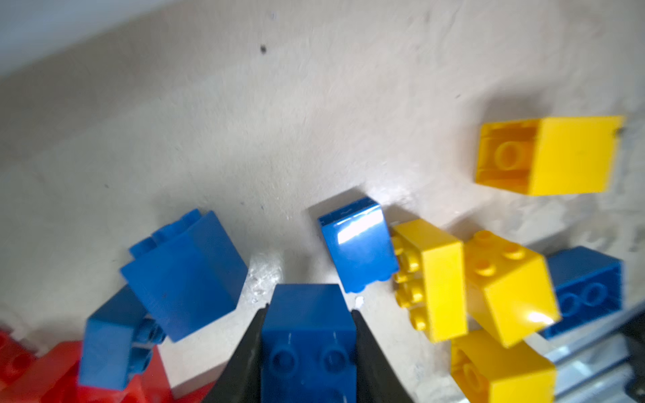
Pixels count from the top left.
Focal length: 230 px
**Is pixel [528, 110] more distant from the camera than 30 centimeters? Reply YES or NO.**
NO

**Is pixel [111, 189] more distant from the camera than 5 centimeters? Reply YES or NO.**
YES

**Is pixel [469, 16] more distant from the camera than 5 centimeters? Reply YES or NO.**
YES

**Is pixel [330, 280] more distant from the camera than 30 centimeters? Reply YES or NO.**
NO

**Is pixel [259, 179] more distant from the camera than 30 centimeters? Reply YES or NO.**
NO

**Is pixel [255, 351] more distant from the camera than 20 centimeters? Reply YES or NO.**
NO

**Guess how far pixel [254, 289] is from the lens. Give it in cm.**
13.9 centimeters

